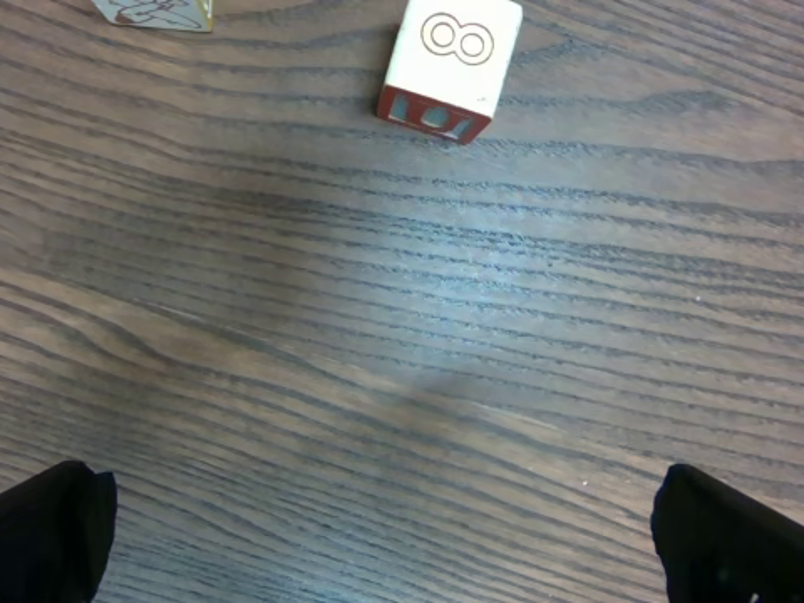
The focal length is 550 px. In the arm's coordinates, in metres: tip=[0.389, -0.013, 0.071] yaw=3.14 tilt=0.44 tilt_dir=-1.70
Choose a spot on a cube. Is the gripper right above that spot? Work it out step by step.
Cube: pixel (456, 39)
Spot straight below the gripper: (345, 406)
Error right in the image ≈ 0.028 m
Error up in the image ≈ 0.102 m
Image right, in the arm's axes = (cos(yaw), sin(yaw)) = (cos(3.14), sin(3.14)) = (-1.000, 0.002)
Image up, in the arm's axes = (-sin(yaw), cos(yaw)) = (-0.002, -1.000)
Move = error right * image right + error up * image up = 0.028 * (-1.000, 0.002) + 0.102 * (-0.002, -1.000) = (-0.028, -0.102) m
New position = tip + move = (0.389, -0.013) + (-0.028, -0.102) = (0.361, -0.115) m
Distance to move = sqrt((-0.028)^2 + (-0.102)^2) = 0.106 m
Lined up (within 0.02 m)? 0.106 >= 0.02, so no
